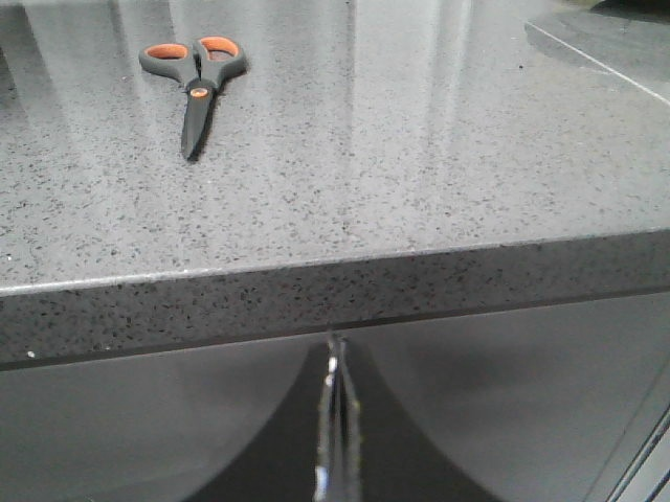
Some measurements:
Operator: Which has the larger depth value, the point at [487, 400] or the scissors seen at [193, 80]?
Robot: The farther one is the scissors seen at [193, 80].
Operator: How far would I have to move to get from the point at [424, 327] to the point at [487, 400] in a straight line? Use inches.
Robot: Best guess: 2.9 inches.
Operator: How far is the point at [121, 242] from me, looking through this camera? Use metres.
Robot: Looks like 0.225 metres.
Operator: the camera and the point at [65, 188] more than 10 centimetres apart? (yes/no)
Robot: yes
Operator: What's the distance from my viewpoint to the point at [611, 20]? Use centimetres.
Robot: Somewhere near 53.8 centimetres.
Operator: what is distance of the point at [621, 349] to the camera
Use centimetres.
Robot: Estimated at 28.2 centimetres.
